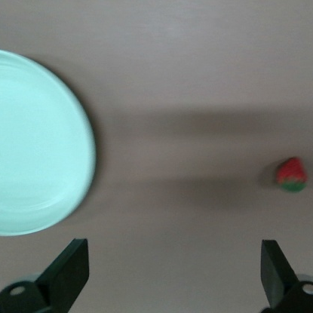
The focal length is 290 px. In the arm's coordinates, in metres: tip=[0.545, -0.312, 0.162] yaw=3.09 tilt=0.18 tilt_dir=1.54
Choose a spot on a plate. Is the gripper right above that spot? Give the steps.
Plate: at (10, 140)
Spot straight below the gripper: (183, 151)
Error right in the image ~ -0.189 m
Error up in the image ~ 0.016 m
Image right, in the arm's axes = (cos(yaw), sin(yaw)) = (cos(3.09), sin(3.09)) = (-0.999, 0.052)
Image up, in the arm's axes = (-sin(yaw), cos(yaw)) = (-0.052, -0.999)
Move = error right * image right + error up * image up = -0.189 * (-0.999, 0.052) + 0.016 * (-0.052, -0.999) = (0.188, -0.026) m
Goal = tip + move = (0.545, -0.312) + (0.188, -0.026) = (0.733, -0.338) m
Length of the move = sqrt(0.188**2 + (-0.026)**2) = 0.190 m
Lined up (within 0.02 m)? 0.190 >= 0.02, so no
